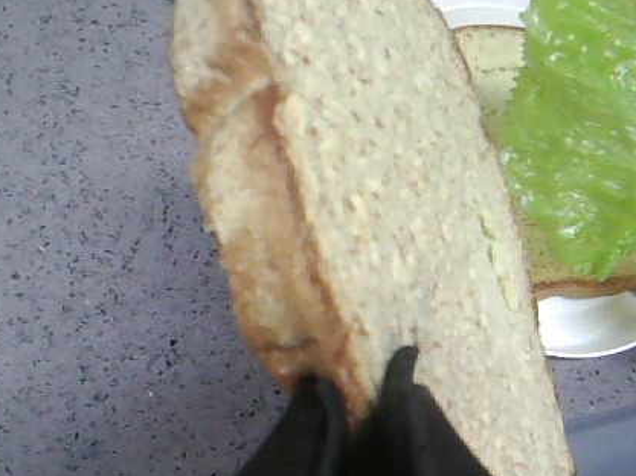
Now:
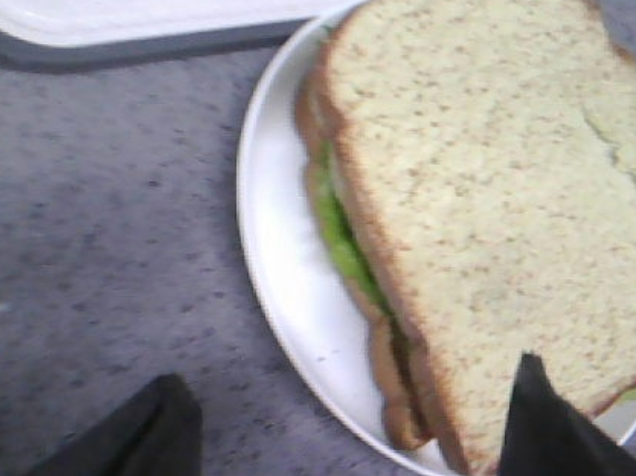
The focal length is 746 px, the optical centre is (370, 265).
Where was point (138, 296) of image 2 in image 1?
hidden
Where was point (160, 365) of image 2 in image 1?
hidden
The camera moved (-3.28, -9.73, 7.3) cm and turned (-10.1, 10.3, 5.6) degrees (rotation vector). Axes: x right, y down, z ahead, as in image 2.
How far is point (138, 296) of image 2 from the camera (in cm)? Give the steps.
Match in image 1: hidden, so can't triangulate
Depth by eye ≈ 22.7 cm
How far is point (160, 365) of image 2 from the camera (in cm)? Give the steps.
Match in image 1: hidden, so can't triangulate
Depth by eye ≈ 22.5 cm
